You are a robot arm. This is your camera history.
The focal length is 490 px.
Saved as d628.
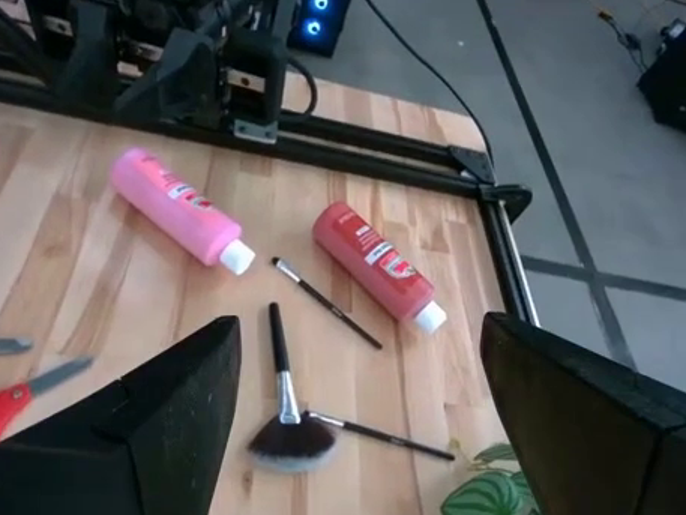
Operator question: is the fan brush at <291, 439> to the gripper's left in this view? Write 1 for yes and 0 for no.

1

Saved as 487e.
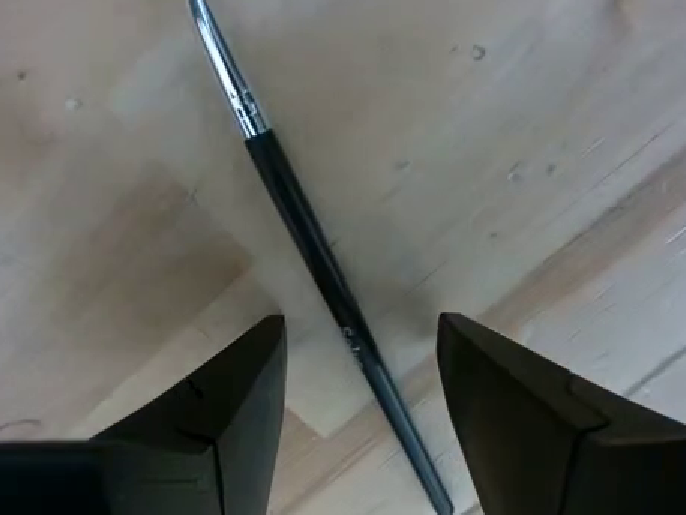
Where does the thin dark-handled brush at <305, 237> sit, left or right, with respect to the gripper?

Left.

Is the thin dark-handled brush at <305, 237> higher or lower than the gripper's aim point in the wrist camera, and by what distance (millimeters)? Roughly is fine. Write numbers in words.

Up: twenty-three millimetres.

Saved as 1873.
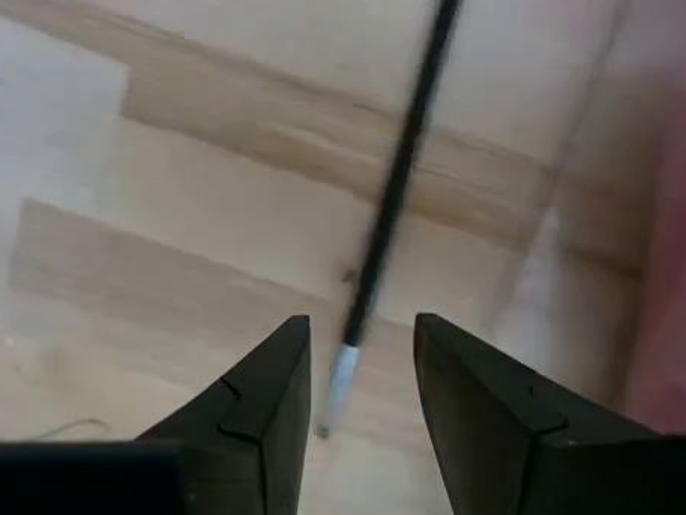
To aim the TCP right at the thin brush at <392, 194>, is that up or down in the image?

Up.

